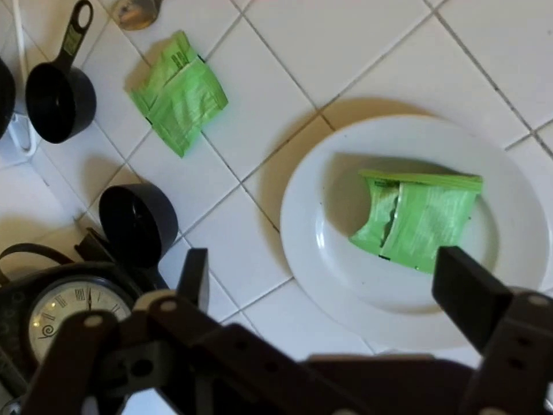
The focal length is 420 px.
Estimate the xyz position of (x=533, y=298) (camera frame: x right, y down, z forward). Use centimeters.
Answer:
(7.1, 2.5, 12.3)

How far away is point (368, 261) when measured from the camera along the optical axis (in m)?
0.394

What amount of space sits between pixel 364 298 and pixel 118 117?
1.106 ft

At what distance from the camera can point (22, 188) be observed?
556 mm

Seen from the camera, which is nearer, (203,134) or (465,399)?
(465,399)

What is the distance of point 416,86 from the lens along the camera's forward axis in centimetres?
33.5

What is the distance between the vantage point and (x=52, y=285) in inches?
18.20

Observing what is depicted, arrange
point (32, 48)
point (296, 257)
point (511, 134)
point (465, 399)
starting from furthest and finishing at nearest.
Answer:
point (32, 48)
point (296, 257)
point (511, 134)
point (465, 399)

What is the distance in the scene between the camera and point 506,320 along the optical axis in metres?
0.105

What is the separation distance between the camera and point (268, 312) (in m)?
0.478

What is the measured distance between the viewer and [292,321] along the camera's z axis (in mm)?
468

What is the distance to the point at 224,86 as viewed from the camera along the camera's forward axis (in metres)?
0.407

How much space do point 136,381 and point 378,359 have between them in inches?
2.51

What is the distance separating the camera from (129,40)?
1.444 feet

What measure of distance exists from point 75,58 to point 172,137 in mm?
173

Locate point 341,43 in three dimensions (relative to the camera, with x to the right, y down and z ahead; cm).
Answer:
(5.2, -13.3, 34.9)

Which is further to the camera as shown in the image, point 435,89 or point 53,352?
point 435,89

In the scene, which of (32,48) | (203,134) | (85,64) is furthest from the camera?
(32,48)

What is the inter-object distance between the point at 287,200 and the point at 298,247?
5.0 centimetres

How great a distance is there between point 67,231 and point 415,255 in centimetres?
46.1

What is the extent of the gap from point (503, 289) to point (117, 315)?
0.466 metres

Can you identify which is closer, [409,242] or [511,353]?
[511,353]

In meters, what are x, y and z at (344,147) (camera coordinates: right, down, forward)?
(0.056, -0.050, 0.357)
